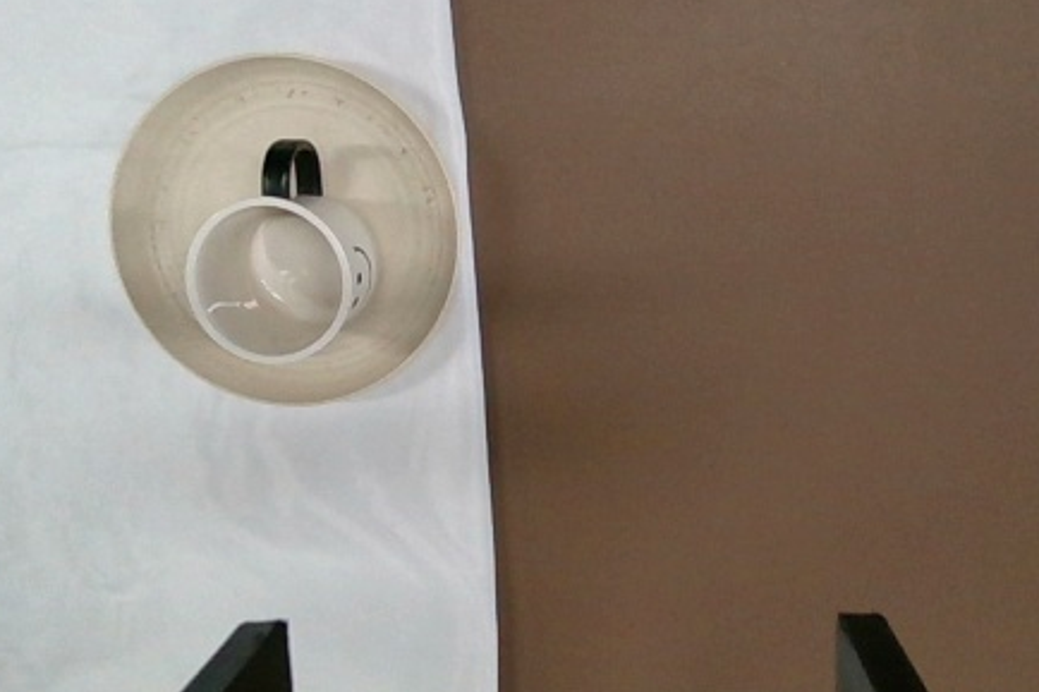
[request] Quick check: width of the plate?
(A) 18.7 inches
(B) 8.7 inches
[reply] (B) 8.7 inches
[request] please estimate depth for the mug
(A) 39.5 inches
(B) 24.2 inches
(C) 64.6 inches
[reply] (B) 24.2 inches
